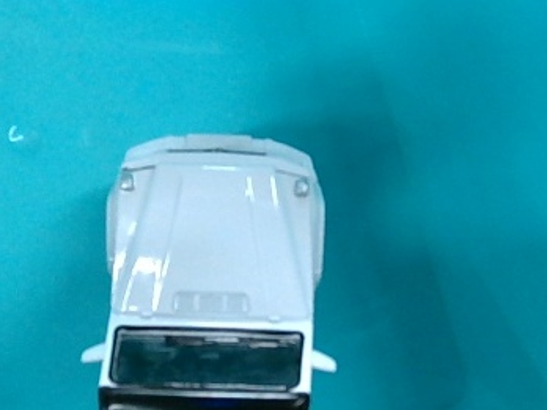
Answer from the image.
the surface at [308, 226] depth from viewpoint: 14 centimeters
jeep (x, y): [211, 255]
